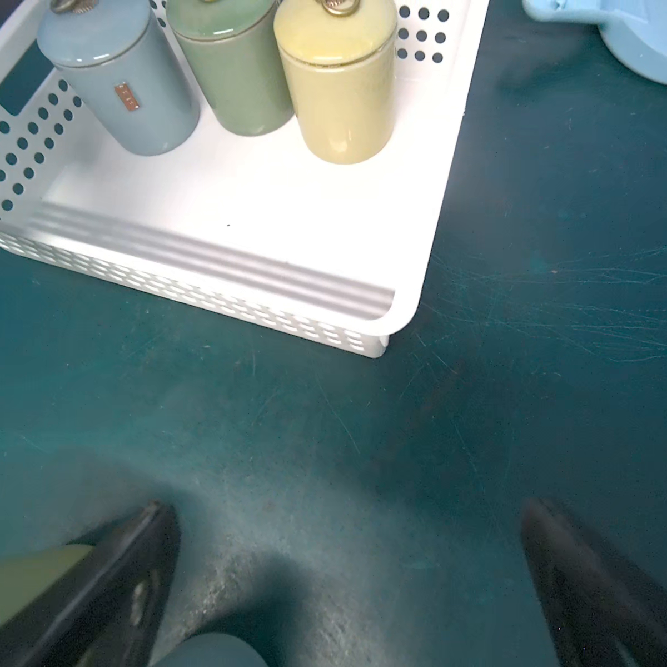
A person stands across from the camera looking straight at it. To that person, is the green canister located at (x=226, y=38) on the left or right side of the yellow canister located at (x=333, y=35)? right
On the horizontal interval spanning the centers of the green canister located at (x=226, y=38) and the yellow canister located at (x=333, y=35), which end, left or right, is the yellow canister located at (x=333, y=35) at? right
